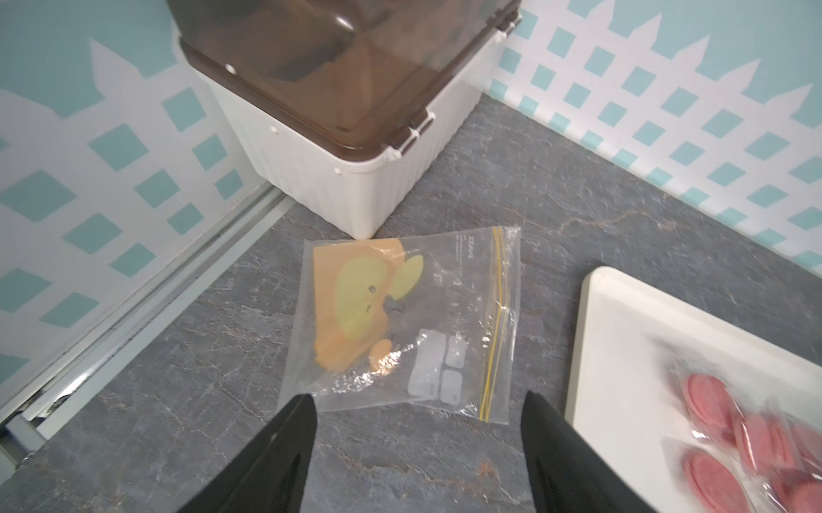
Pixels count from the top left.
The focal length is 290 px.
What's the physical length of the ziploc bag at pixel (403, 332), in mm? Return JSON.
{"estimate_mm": 222}
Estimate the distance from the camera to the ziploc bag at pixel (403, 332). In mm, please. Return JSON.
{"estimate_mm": 286}
